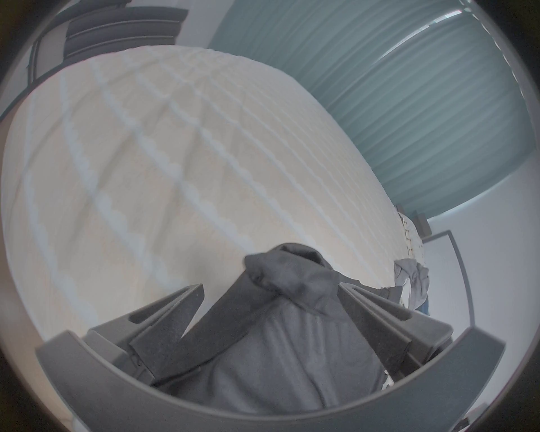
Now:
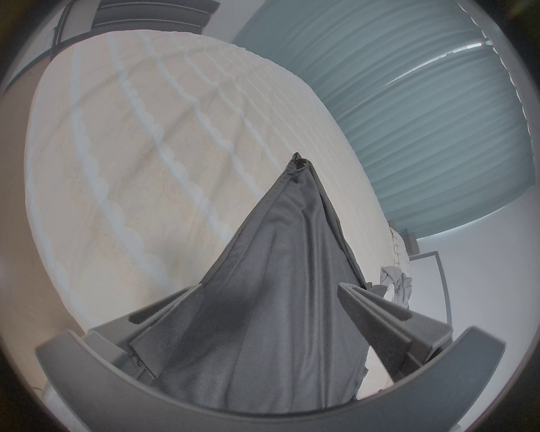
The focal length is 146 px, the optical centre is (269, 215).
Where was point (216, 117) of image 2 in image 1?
[163, 137]
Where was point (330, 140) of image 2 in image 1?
[321, 131]
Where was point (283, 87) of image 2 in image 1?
[259, 81]
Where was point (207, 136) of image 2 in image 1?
[151, 165]
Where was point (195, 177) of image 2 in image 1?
[136, 224]
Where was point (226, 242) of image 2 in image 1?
hidden
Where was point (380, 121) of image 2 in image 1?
[373, 102]
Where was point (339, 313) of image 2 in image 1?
[345, 336]
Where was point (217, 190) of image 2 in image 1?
[164, 234]
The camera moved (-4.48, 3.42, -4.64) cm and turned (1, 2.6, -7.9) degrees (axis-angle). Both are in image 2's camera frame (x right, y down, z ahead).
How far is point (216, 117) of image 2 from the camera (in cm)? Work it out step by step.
In image 1: (163, 137)
Lens distortion: too large to triangulate
Depth ≈ 18.6 cm
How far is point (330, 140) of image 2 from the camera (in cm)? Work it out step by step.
In image 1: (321, 131)
Lens distortion: too large to triangulate
Depth ≈ 57.1 cm
